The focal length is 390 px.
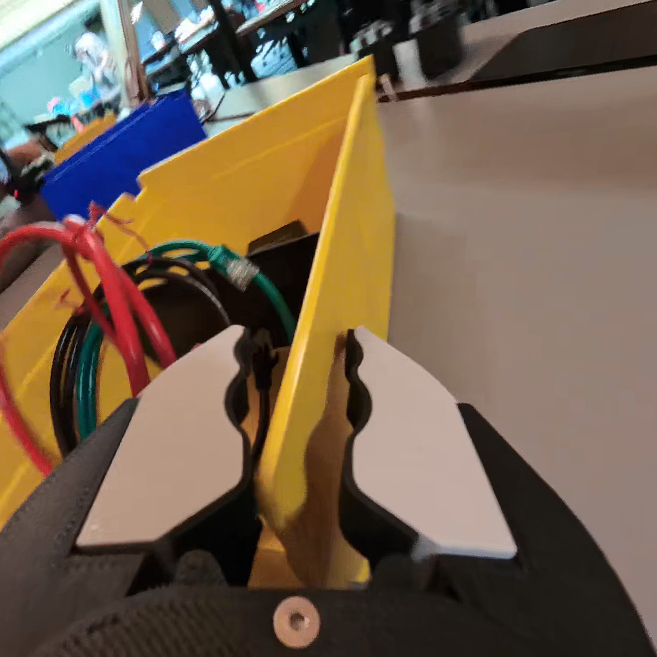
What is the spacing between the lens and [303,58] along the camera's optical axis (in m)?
2.906

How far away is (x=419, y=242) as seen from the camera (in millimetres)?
283

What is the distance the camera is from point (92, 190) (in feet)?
1.968

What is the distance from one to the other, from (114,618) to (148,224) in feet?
1.096

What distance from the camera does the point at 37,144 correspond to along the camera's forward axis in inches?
40.04

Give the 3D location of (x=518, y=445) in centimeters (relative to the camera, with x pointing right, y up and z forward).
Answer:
(7.7, -4.9, 16.4)

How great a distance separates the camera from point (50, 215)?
0.829 meters

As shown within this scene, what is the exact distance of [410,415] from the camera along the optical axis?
92 mm

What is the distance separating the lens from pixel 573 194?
0.832 feet

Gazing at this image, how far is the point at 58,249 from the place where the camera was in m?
0.735

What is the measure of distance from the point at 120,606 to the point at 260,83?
3.545 ft

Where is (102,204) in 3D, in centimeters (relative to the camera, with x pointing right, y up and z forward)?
(-36.7, 19.7, 61.6)

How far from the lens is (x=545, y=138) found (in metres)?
0.305

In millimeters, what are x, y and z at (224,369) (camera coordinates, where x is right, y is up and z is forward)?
(-29, -11, 103)
